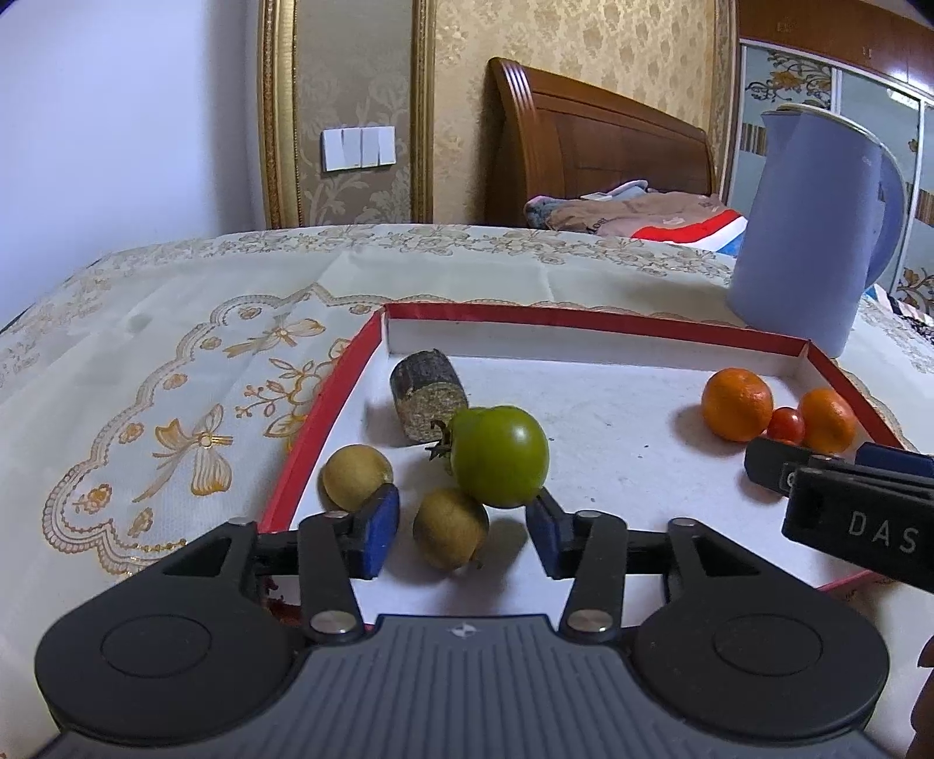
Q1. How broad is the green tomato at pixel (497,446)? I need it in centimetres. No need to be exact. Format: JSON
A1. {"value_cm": 3}

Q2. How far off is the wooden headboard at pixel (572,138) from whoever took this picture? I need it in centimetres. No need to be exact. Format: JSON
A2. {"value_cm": 117}

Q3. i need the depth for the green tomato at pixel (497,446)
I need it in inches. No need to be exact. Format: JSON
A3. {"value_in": 5}

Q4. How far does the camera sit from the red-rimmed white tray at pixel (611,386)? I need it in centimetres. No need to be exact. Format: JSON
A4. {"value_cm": 25}

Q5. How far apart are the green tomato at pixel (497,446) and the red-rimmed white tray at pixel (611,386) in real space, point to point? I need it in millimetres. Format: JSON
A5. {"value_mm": 144}

